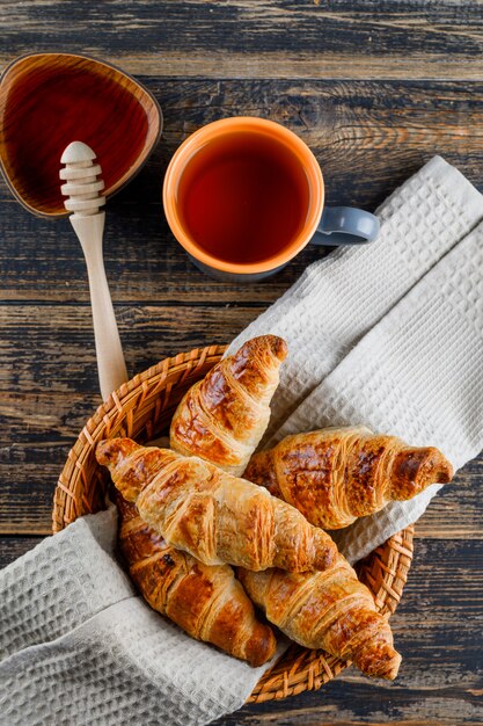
Q: Please work out how wide the orange ceramic mug at pixel (251,201) is. In cm, please. Just the number.
A: 9.1
Q: Whats the length of the wooden honey dipper at pixel (92,248)
In cm, please. Just the number.
A: 14.6
Q: Longest side of the croissant at pixel (212,510) — how long in cm? Just the number.
A: 13.1
Q: How wide is the croissant at pixel (212,510), so I know how far to open the claw in cm? Just the number.
A: 4.5
Q: How far is the wicker basket at pixel (149,422) from me, looking through this camera in cm? Just the number.
A: 62.5
